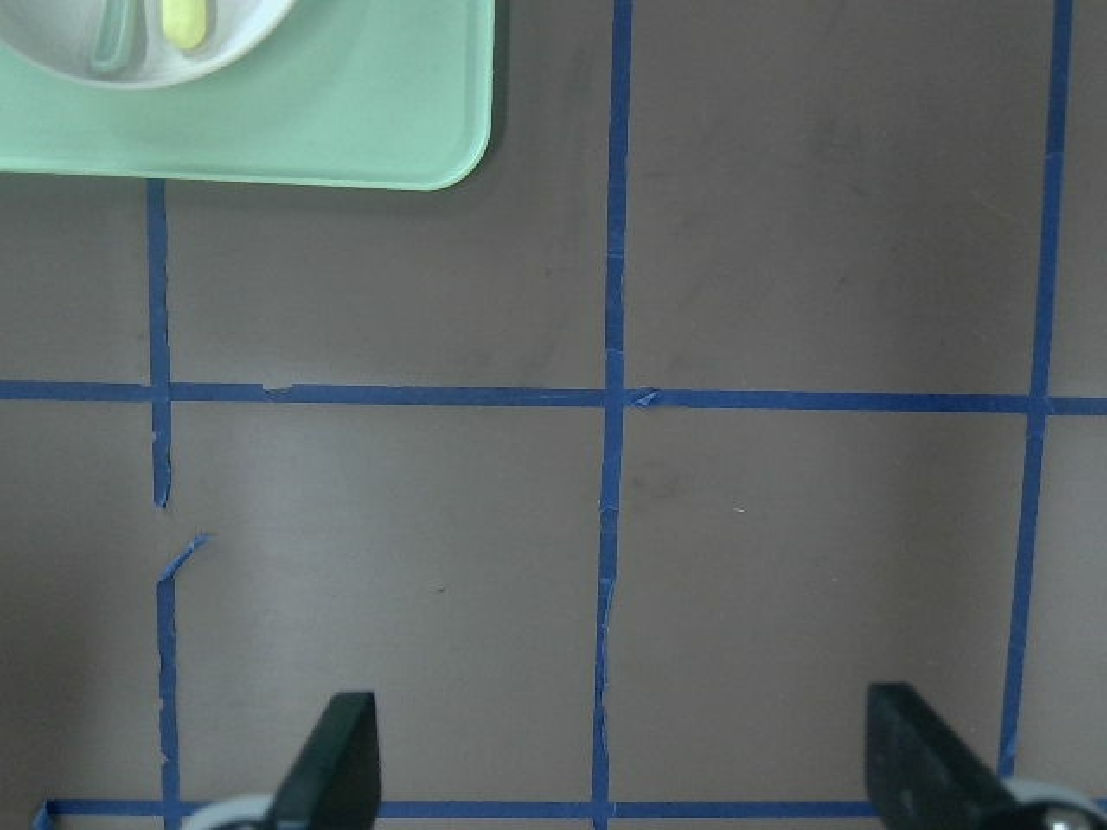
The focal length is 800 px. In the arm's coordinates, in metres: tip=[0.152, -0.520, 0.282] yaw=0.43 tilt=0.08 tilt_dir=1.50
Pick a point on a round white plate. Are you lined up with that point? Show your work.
Round white plate: pixel (52, 33)
Going straight down, the gripper lands at: (565, 505)
Gap right in the image ≈ -0.256 m
Gap up in the image ≈ 0.252 m
Image right, in the arm's axes = (cos(yaw), sin(yaw)) = (cos(0.43), sin(0.43)) = (0.909, 0.417)
Image up, in the arm's axes = (-sin(yaw), cos(yaw)) = (-0.417, 0.909)
Move = gap right · image right + gap up · image up = -0.256 · (0.909, 0.417) + 0.252 · (-0.417, 0.909) = (-0.338, 0.122) m
New position = tip + move = (0.152, -0.520) + (-0.338, 0.122) = (-0.186, -0.398) m
Distance to move = √((-0.338)² + 0.122²) = 0.359 m
Lined up (within 0.02 m)? 0.359 ≥ 0.02, so no
